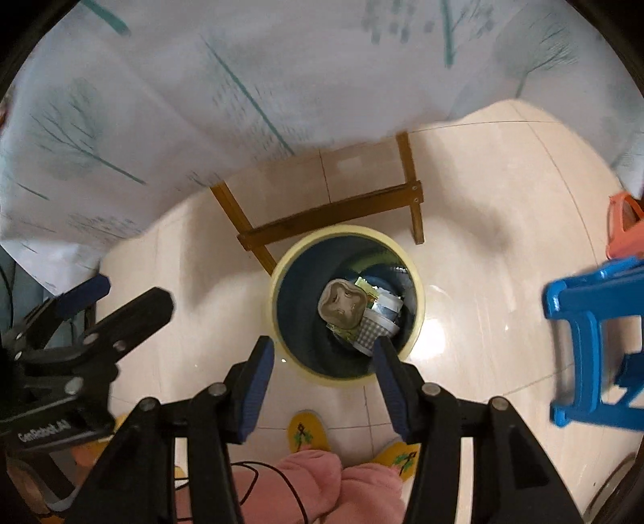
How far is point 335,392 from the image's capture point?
56.3 cm

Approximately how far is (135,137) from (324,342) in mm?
489

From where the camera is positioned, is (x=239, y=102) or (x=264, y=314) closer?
(x=239, y=102)

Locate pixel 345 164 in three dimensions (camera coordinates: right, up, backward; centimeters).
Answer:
(6.8, 33.9, -68.6)

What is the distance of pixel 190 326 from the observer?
2.434 feet

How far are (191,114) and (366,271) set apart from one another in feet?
1.59

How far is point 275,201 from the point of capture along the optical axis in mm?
732

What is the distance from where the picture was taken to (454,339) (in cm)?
50.4

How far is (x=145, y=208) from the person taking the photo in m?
0.17

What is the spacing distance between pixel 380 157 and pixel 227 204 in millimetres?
461

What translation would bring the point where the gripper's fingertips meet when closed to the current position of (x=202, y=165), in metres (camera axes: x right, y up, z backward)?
(-0.085, 0.114, -0.014)

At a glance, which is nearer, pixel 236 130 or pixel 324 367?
pixel 236 130

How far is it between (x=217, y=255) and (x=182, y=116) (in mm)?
715

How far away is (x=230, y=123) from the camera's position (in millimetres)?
116

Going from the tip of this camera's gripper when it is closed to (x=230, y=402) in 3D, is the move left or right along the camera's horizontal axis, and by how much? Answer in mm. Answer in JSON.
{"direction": "left", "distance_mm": 33}

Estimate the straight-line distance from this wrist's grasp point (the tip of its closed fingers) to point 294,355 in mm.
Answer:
260

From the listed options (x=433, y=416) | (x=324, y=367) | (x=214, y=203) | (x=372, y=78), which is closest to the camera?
(x=433, y=416)

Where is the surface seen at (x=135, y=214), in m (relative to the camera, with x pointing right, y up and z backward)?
(-0.169, 0.057, -0.169)

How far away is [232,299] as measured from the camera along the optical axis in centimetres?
70.7

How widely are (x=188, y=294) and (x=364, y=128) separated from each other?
0.82 meters

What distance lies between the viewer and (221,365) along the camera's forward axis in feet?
2.22

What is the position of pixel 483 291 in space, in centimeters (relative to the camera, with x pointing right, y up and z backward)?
(38.3, -3.2, -50.1)

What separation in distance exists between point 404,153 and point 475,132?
43.5cm

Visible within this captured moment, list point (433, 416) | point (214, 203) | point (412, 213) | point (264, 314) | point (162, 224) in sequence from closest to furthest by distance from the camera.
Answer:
point (433, 416)
point (412, 213)
point (264, 314)
point (214, 203)
point (162, 224)

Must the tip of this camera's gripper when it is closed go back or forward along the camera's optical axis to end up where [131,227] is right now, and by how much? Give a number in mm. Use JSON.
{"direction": "forward", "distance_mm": 57}

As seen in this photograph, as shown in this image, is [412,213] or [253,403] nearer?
[253,403]

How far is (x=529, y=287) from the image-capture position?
0.46m
